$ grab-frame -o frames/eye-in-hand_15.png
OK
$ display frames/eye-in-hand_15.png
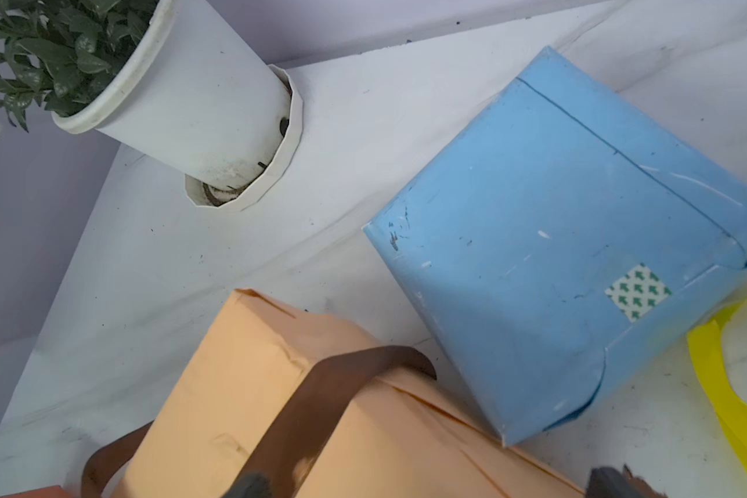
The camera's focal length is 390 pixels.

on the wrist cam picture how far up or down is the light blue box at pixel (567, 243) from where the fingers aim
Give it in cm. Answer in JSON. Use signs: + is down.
{"down_cm": -2.1}
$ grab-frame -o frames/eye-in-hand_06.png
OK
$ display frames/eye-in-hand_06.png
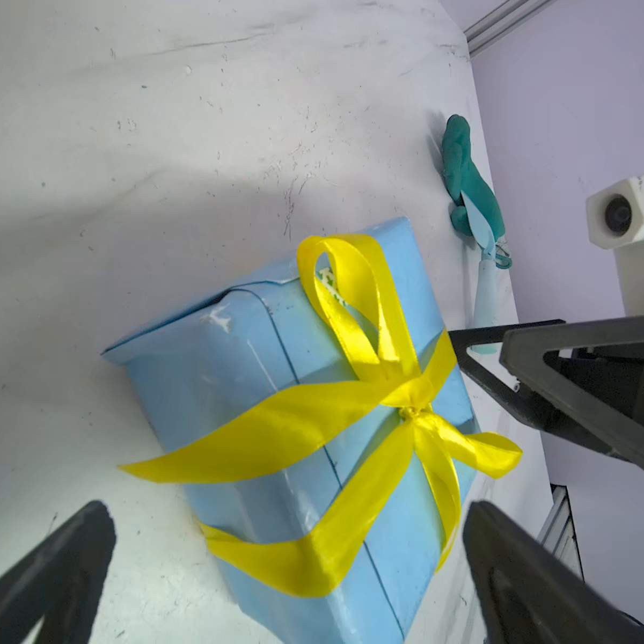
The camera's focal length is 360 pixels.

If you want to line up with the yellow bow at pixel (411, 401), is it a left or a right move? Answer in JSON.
{"value": "right"}
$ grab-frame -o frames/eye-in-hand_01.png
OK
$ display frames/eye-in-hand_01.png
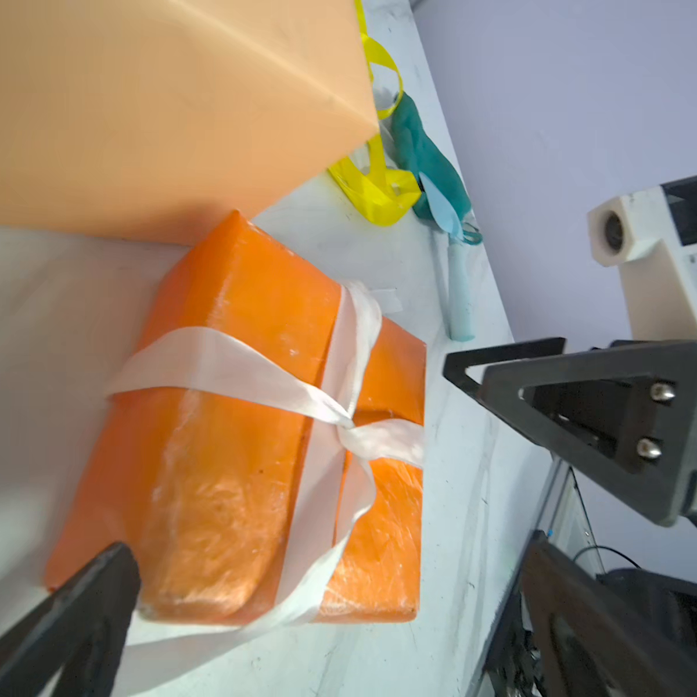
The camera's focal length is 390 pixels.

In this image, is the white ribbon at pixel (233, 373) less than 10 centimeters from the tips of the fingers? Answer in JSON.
{"value": true}
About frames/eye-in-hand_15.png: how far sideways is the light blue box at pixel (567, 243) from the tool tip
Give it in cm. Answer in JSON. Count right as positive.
{"right_cm": 6.1}
